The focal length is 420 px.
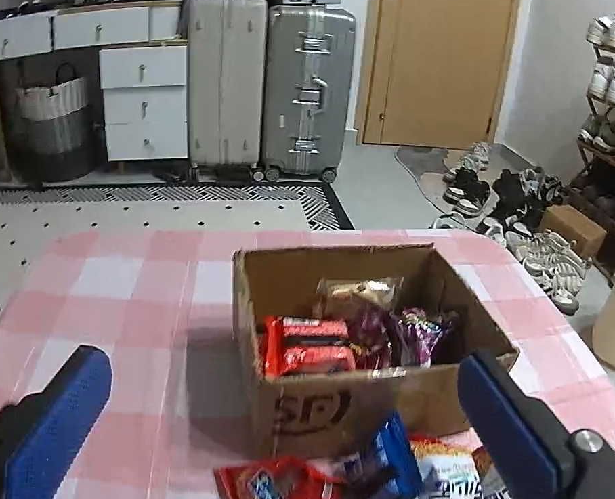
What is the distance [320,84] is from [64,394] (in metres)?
1.65

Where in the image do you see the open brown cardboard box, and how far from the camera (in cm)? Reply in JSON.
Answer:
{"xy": [364, 341], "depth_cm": 35.5}

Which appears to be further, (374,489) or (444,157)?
(444,157)

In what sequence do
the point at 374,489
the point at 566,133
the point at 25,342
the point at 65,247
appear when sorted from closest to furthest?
the point at 374,489, the point at 25,342, the point at 65,247, the point at 566,133

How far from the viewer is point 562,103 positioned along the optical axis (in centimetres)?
186.1

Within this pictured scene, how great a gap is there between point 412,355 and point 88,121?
175.6 cm

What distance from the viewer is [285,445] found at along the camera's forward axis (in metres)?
0.30

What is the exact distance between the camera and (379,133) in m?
2.31

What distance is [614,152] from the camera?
130.8cm

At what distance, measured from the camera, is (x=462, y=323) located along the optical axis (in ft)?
1.15

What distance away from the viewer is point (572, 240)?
1347mm

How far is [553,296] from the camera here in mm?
1207

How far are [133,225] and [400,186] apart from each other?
46.23 inches

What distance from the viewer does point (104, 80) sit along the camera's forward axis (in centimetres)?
141.1

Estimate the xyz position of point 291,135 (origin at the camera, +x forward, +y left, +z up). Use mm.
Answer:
(1677, 64, 472)

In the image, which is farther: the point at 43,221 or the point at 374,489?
the point at 43,221

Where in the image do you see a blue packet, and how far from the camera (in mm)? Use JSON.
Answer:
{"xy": [387, 473], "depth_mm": 255}

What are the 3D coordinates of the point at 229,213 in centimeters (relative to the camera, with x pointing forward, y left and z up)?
(151.9, 28.6, 13.2)

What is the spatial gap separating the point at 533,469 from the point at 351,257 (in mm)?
331
